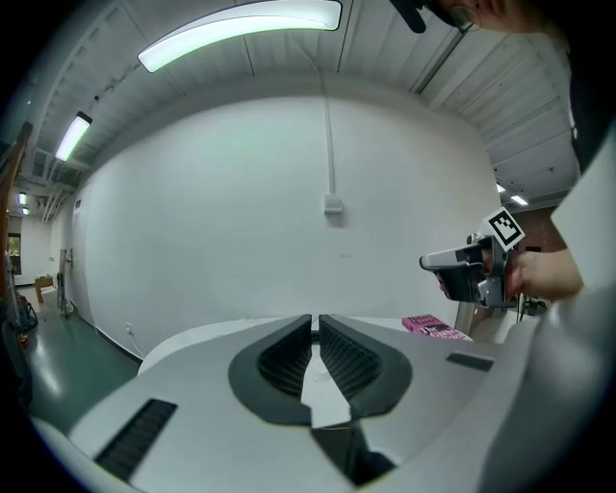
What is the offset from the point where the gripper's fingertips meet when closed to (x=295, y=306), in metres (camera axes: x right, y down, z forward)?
(-0.080, 0.263, 0.605)

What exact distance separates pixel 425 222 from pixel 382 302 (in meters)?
0.565

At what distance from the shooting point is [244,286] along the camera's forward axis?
2.315 feet

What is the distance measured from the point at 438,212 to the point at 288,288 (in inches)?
42.00

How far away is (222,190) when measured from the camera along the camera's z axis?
0.714 meters

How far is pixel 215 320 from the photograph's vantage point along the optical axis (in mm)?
689

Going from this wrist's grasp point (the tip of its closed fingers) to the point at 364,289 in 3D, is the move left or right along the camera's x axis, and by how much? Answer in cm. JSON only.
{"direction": "right", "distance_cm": 28.3}

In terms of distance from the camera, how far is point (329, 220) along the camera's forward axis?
73.5 cm

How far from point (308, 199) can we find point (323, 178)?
0.489ft

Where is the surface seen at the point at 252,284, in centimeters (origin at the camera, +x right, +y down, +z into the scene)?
(-29.6, 20.2, 70.8)

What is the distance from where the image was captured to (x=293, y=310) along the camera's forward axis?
0.714m

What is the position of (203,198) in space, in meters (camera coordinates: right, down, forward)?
(-0.614, -0.270, 0.708)

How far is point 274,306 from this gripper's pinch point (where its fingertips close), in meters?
0.683

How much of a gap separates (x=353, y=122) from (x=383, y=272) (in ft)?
3.162

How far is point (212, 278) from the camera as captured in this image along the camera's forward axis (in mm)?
698

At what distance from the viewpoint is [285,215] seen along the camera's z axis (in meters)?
0.726

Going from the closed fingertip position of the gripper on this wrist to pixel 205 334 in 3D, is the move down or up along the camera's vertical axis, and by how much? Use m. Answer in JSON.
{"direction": "down", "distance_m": 0.319}

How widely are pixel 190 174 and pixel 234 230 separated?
0.512 metres

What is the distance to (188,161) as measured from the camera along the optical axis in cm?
70.7

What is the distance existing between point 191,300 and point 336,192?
3.422 feet

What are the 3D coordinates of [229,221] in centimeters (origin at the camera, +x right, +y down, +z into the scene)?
(-42.9, -12.6, 71.1)

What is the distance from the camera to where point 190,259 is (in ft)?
2.276
